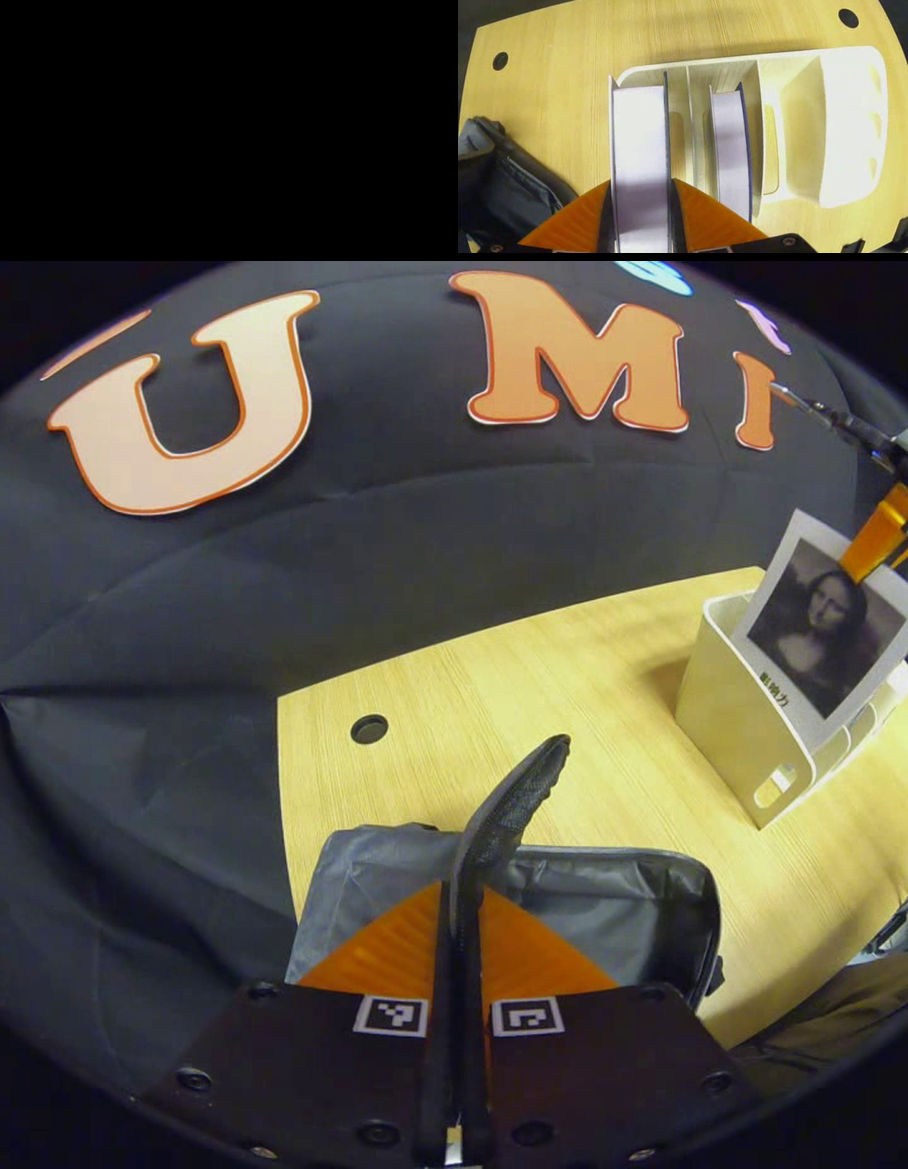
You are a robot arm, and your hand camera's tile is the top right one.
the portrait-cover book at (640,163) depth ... 14.1 centimeters
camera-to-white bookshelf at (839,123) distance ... 27.5 centimeters
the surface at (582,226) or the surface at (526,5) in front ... the surface at (582,226)
